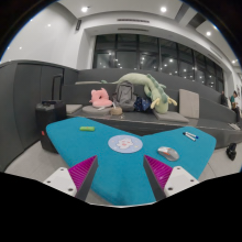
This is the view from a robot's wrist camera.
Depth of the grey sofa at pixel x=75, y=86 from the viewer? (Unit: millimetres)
1486
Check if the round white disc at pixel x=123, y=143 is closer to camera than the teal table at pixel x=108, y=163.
No.
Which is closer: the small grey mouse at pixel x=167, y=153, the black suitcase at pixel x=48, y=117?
small grey mouse
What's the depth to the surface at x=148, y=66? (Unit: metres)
2.565
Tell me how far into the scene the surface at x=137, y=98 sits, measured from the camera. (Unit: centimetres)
139.3
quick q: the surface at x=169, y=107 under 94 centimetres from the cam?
No.
